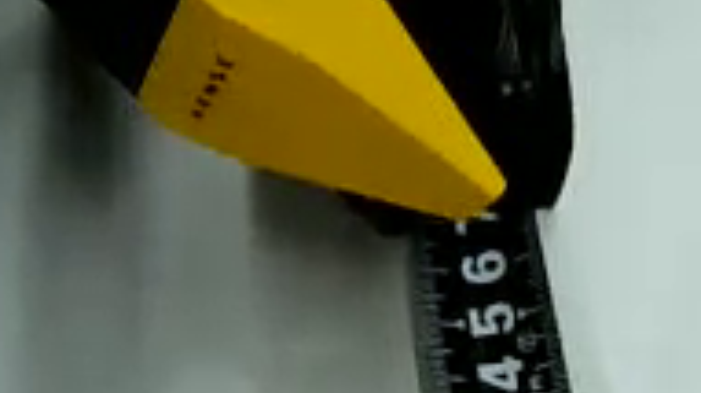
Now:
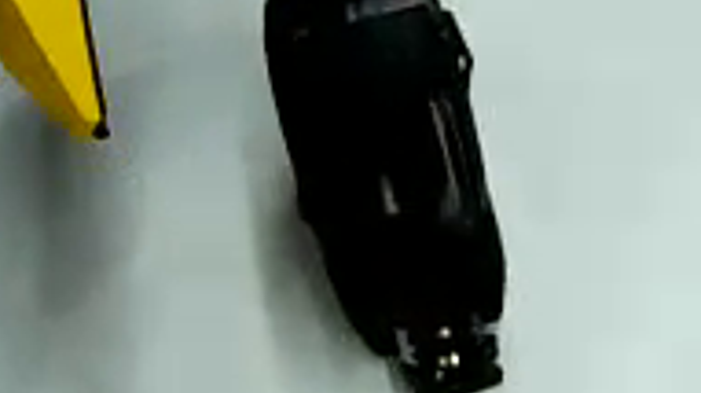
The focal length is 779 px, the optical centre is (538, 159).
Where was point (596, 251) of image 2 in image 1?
[698, 125]
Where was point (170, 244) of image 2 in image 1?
hidden
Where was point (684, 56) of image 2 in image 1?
out of view
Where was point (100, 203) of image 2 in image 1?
out of view
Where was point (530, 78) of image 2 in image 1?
out of view
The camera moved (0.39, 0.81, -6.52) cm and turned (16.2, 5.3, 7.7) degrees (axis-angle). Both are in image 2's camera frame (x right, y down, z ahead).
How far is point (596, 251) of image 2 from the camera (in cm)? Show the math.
Same point in image 1: (698, 125)
Lens distortion: small
Corrected for the turn = (698, 125) rotated by (-16.2, -5.3, -7.7) degrees = (636, 330)
Parallax in y = 330 - 251 = 79 px
Pixels from centre = 330 - 159 = 171 px
Depth = (focal length × move down - pixels from centre × move ahead) / parallax = (779 × 0.81 - 171 × (-6.52)) / 79 = (630.99 - (-1114.92)) / 79 = 1745.91 / 79 = 22.1 cm
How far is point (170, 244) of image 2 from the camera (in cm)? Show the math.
Same point in image 1: hidden, so can't triangulate
Estimated depth ≈ 23.4 cm
